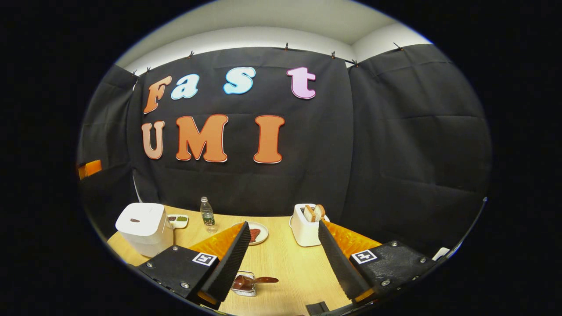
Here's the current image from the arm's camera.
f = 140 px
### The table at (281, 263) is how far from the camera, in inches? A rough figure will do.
Depth: 16 in.

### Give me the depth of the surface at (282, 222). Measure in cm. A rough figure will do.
Around 72 cm.

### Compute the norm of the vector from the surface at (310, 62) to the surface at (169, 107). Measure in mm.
Straight line: 1036 mm.

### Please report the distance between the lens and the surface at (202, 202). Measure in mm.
Roughly 561 mm from the viewpoint.

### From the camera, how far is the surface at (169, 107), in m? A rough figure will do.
The surface at (169, 107) sits about 0.65 m away.

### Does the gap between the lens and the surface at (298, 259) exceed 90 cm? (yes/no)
no

